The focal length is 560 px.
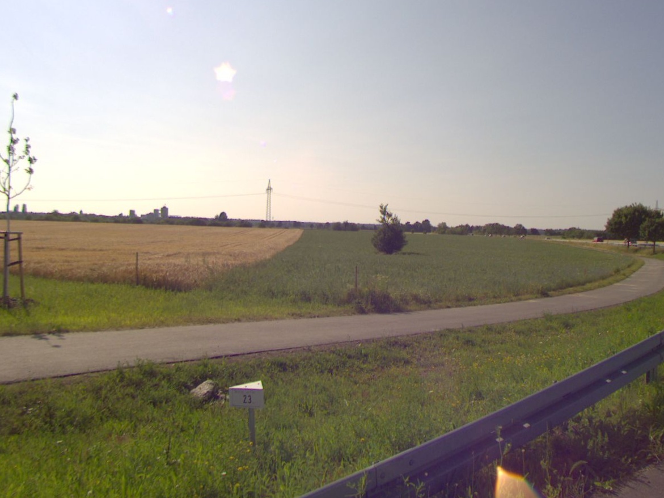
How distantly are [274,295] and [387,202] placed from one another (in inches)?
2337

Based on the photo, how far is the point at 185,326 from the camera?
11442mm

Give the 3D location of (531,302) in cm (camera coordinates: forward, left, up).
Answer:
(2212, -776, -200)

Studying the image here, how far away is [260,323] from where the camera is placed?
12633mm

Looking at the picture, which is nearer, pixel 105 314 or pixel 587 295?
pixel 105 314

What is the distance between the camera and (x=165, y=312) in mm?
13170

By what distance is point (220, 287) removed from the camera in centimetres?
1858

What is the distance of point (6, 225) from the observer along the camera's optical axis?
13.6m

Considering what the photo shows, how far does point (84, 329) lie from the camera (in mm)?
10426

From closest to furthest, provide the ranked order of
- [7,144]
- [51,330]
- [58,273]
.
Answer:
[51,330] → [7,144] → [58,273]

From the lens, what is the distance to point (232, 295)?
17.3 m

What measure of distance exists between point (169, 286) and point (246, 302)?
4681mm

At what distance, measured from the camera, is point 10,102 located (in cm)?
1417

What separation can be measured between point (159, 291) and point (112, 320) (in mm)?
6448

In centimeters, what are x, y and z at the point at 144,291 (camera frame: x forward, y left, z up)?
(1773, 590, -131)

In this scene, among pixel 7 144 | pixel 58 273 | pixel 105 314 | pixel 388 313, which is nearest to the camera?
pixel 105 314

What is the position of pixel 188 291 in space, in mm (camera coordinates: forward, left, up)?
(18274, 4646, -1318)

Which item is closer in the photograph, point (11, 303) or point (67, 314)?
point (67, 314)

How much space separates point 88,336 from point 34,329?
1.10m

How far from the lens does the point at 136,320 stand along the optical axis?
11.7 metres

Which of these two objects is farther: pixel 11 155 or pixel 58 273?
pixel 58 273

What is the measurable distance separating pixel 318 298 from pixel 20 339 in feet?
30.8

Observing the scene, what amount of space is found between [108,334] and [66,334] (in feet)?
2.31
